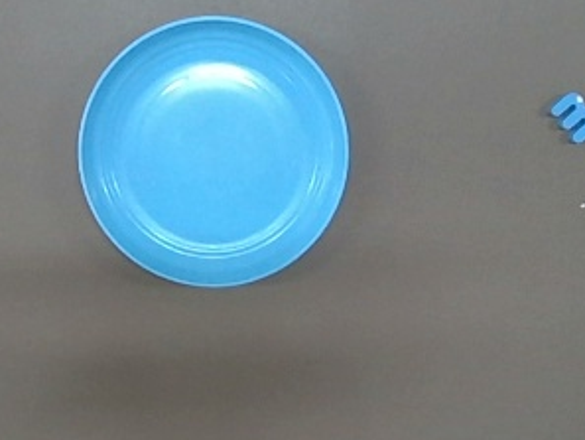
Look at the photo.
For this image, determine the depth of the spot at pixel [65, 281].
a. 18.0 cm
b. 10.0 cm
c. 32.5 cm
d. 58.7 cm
d.
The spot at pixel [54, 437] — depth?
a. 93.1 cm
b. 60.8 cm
b.
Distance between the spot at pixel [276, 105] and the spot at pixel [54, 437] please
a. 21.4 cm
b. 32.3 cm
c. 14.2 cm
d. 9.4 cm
b.
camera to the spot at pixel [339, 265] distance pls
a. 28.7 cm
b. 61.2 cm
b.
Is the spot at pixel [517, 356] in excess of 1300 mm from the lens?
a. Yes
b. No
b.
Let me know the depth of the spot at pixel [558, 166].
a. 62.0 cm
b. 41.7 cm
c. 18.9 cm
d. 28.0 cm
a.
